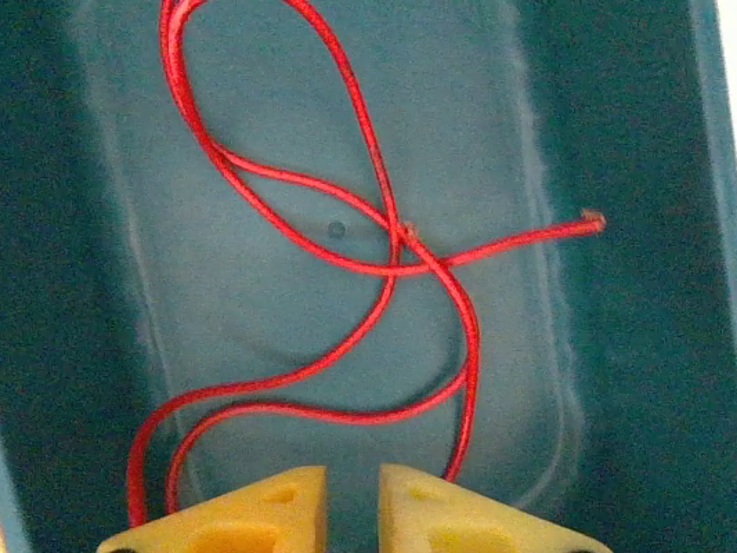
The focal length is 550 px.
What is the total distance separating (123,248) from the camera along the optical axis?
16.6 cm

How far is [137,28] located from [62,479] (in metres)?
0.131

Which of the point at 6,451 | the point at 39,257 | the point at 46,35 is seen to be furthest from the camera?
the point at 46,35

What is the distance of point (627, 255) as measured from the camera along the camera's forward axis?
0.480 feet

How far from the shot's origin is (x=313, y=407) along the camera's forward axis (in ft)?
0.570

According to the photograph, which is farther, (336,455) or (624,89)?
(336,455)

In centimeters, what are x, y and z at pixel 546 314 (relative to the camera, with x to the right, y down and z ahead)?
(5.7, 1.2, 17.6)

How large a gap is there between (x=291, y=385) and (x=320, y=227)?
51 mm

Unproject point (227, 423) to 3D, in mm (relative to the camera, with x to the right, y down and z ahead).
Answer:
(-46, 48, 172)

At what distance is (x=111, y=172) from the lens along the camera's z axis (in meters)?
0.165

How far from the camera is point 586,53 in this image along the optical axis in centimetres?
14.8

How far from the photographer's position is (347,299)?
17.3 cm

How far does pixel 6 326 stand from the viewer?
116 mm

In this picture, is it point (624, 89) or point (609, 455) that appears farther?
point (609, 455)

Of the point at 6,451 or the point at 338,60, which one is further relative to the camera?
the point at 338,60

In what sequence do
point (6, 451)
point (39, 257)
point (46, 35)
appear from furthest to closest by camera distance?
point (46, 35)
point (39, 257)
point (6, 451)

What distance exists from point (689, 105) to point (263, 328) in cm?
12.6

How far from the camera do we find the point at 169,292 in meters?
0.169

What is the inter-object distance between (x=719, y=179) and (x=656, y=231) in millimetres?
22

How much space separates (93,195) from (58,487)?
0.084 m

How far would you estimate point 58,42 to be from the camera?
0.516 ft

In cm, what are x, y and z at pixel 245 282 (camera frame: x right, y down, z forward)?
(-3.9, 0.2, 17.1)

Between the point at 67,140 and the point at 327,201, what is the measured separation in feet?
0.255
